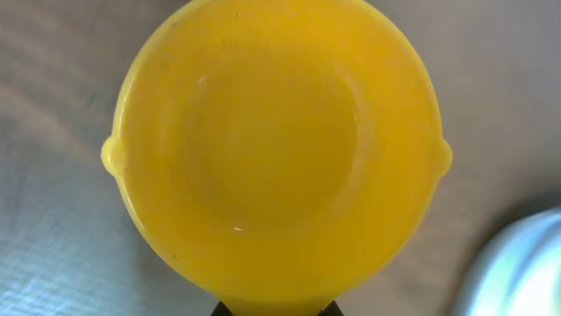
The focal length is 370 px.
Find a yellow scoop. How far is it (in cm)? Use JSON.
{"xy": [277, 155], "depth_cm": 9.7}
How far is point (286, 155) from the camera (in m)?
0.10
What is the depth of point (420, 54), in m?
0.21
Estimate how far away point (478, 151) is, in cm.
22.5
